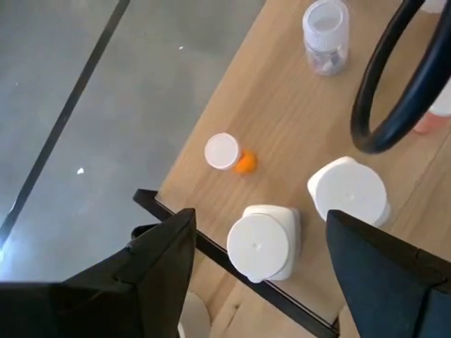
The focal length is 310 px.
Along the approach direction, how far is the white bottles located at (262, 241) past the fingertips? 2.4 inches
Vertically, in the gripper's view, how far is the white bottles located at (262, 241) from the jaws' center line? Down: 1.8 inches
